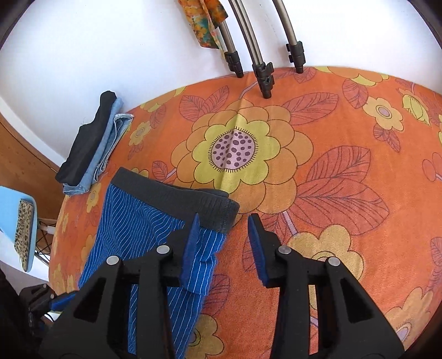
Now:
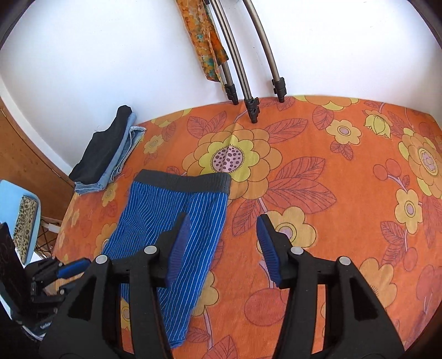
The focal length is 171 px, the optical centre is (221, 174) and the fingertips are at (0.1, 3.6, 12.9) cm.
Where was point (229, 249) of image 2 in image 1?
[239, 289]
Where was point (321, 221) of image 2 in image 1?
[371, 246]
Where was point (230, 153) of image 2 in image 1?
[236, 140]
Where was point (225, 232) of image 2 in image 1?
[232, 265]
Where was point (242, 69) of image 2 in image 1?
[250, 27]
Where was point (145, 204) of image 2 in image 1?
[121, 216]
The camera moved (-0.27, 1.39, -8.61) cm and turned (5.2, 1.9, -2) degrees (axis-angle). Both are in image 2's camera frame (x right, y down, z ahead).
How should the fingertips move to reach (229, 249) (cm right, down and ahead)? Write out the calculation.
In image 1: (239, 289)
Lens distortion: too large to triangulate
Depth ≈ 19.3 cm
Right of the camera ≈ 1.0 cm
Down from the camera ≈ 9.1 cm
From the fingertips = (right, down, depth) - fingertips = (1.0, 9.1, 19.3) - (0.1, 3.6, 12.9) = (0.9, 5.5, 6.4) cm
Between the fingers? no
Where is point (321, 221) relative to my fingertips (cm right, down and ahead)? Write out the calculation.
In image 1: (371, 246)
Lens distortion: too large to triangulate
Depth ≈ 17.3 cm
Right of the camera ≈ 11.9 cm
Down from the camera ≈ 5.6 cm
From the fingertips = (right, down, depth) - fingertips = (11.9, 5.6, 17.3) - (0.1, 3.6, 12.9) = (11.8, 2.0, 4.4) cm
Between the fingers? no
